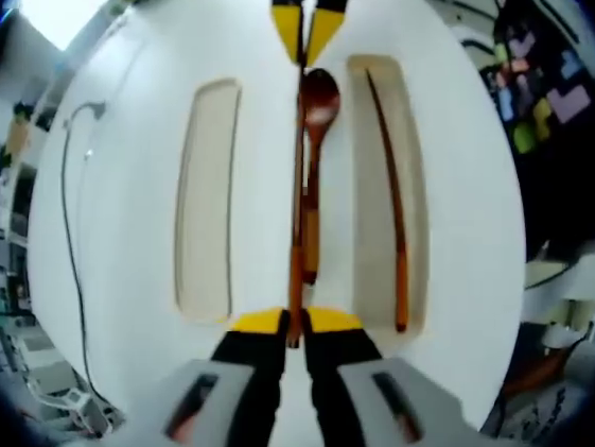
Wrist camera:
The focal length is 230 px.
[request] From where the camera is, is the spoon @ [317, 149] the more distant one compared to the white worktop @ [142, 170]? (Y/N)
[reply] N.
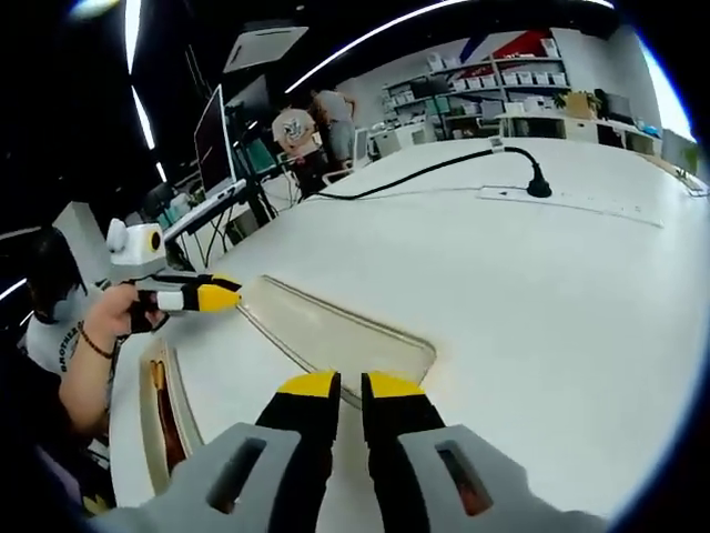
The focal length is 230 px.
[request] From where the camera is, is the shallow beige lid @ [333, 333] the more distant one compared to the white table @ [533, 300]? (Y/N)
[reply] Y.
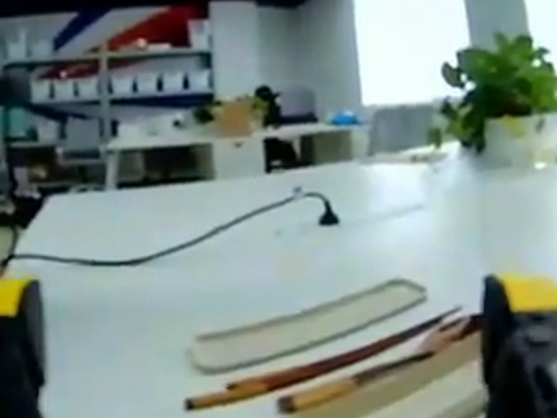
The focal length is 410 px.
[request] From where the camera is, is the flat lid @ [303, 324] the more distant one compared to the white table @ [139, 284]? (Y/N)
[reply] N.
